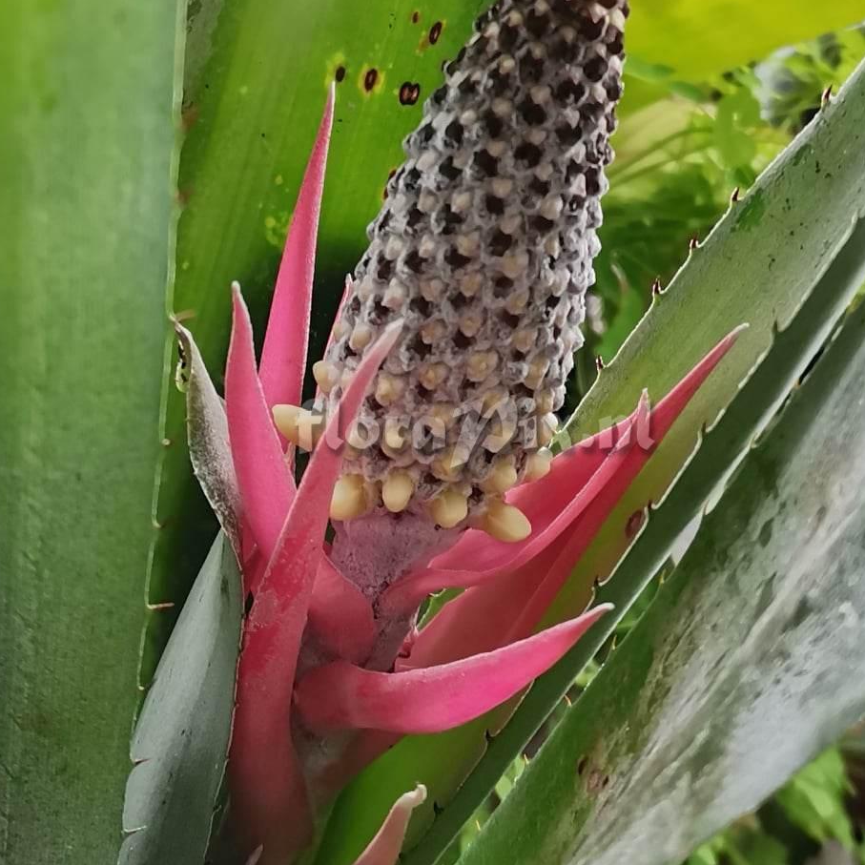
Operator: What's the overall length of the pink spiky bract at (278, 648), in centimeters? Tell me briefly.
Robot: close to 10.9 centimetres
